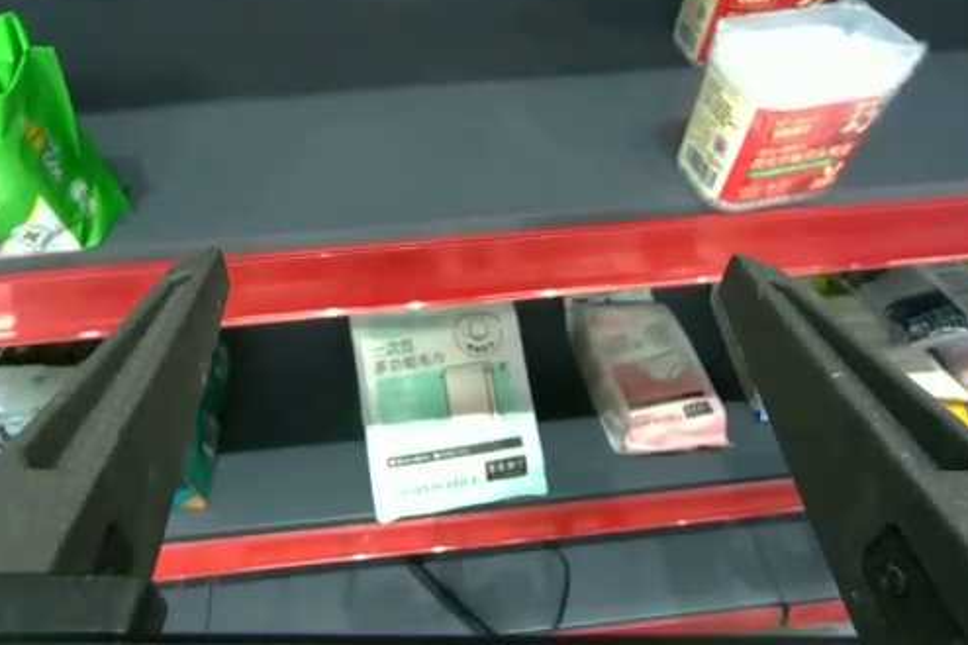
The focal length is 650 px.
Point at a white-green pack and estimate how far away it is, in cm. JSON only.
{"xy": [455, 455], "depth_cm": 64.6}
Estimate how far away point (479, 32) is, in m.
0.48
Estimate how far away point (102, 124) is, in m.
0.41
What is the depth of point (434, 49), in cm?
46.4
